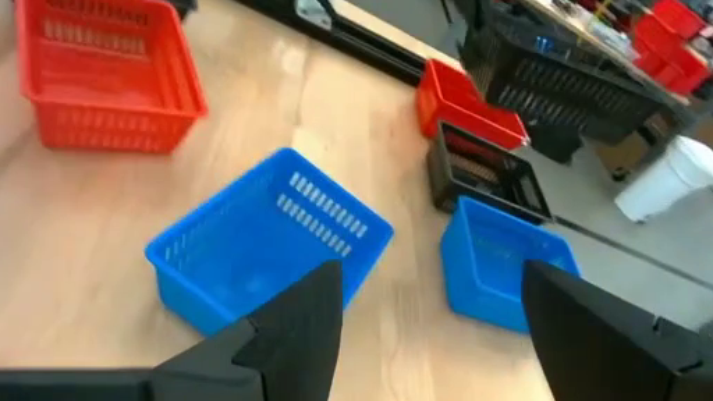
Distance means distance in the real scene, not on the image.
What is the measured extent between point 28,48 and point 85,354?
21.2 cm

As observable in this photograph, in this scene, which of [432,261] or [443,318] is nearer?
[443,318]

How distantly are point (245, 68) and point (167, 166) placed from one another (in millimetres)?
181

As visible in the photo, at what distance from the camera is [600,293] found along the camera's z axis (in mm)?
81

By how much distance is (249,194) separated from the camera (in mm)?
345

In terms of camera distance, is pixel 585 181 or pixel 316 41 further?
pixel 585 181

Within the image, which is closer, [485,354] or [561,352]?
[561,352]

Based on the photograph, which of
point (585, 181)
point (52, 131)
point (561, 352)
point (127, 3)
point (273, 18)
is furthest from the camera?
point (585, 181)

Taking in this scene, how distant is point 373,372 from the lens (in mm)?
339

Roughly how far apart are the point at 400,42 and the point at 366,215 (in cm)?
45.8

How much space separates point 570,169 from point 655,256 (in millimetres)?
764

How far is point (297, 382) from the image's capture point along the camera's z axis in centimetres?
7.1

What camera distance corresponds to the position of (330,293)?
88 millimetres

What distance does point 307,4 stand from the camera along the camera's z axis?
0.626 m

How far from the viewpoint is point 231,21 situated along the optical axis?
1.835 feet

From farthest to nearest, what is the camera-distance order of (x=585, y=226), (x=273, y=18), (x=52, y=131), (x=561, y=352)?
(x=585, y=226)
(x=273, y=18)
(x=52, y=131)
(x=561, y=352)

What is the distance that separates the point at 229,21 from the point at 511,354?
491 mm

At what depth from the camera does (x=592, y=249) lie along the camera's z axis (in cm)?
236.0

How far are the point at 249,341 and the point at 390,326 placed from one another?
0.322 m

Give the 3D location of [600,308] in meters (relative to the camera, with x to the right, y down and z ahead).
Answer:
(0.042, 0.019, 0.074)

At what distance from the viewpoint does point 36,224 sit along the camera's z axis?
0.296m

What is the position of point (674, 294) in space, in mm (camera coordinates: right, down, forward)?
(1883, 557, 2509)

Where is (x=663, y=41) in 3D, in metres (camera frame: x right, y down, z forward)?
(1.712, -0.890, 2.365)
